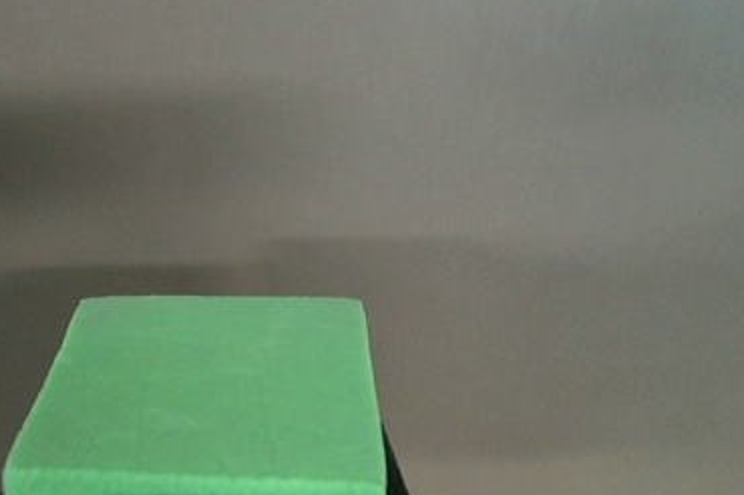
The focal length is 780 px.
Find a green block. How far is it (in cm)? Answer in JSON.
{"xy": [194, 469], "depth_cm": 11.2}
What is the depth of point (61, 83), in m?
0.225
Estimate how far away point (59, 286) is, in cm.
23.7
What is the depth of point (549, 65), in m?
0.218
